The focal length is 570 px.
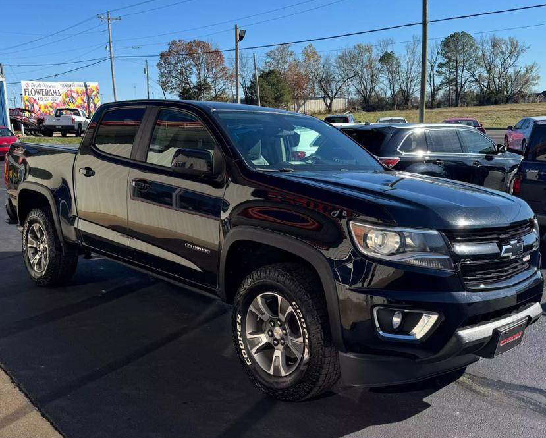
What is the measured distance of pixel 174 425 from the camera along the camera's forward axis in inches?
127

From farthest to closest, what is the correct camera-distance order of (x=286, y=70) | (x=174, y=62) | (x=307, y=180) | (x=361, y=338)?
1. (x=286, y=70)
2. (x=174, y=62)
3. (x=307, y=180)
4. (x=361, y=338)

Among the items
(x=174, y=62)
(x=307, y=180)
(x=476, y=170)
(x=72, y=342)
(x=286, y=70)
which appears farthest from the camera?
(x=286, y=70)

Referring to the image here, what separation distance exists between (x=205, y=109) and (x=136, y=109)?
33.6 inches

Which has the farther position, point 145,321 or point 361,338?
point 145,321

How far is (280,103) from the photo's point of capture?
222 ft

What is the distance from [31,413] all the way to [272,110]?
9.85ft

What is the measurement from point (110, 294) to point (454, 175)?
6092 millimetres

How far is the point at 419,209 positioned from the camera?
124 inches

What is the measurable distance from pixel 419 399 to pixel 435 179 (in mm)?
1572

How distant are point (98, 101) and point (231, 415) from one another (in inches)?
2338

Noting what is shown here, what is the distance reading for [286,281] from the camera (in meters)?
3.34

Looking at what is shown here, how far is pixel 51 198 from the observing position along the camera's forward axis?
215 inches

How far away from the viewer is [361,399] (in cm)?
363

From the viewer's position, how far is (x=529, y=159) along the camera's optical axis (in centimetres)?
732

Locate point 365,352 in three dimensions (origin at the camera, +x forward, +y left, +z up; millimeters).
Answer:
(3045, -492, -710)

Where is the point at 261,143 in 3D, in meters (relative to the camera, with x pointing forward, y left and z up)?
(4.21, 0.09, 0.55)

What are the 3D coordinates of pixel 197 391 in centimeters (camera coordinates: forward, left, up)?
(365, 48, -111)

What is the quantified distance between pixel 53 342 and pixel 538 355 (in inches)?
146

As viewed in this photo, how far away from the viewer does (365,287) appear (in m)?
3.01

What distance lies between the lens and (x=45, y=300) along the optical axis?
5.43m

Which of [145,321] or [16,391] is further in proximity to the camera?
[145,321]

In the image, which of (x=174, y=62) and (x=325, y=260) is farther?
(x=174, y=62)
